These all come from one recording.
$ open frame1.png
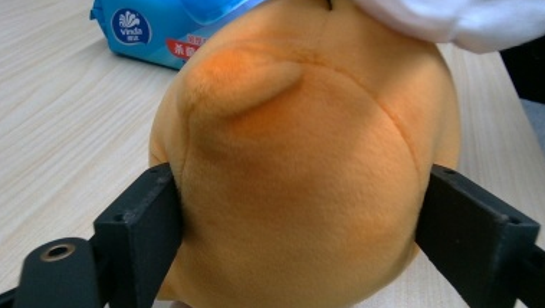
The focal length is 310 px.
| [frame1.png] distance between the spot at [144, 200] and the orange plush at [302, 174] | 3.6 centimeters |
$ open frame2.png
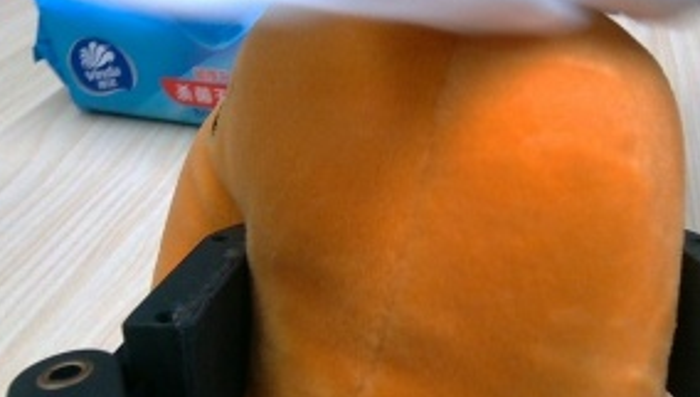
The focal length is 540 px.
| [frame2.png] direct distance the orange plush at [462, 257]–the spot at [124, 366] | 4.4 centimeters |
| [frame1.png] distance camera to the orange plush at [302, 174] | 6.8 centimeters |
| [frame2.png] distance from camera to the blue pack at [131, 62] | 26.2 centimeters |
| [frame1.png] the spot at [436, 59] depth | 8.1 centimeters |
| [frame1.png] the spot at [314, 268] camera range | 7.3 centimeters |
